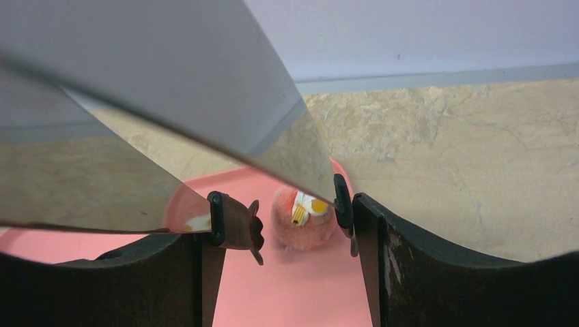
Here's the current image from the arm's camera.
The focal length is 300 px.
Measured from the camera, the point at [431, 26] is 27.7 centimetres away.
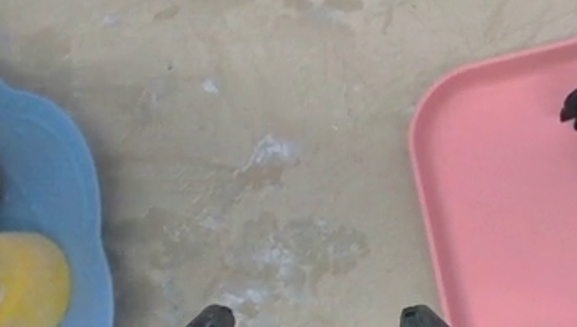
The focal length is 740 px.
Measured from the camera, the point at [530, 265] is 28.6 centimetres away.
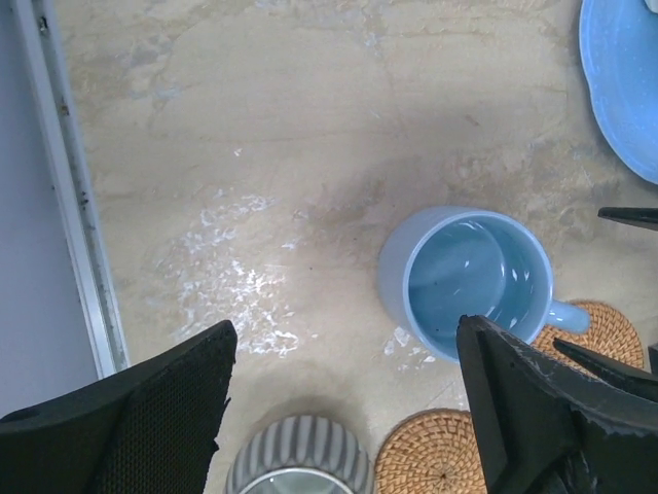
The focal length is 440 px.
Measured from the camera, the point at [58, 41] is 33.4 centimetres away.
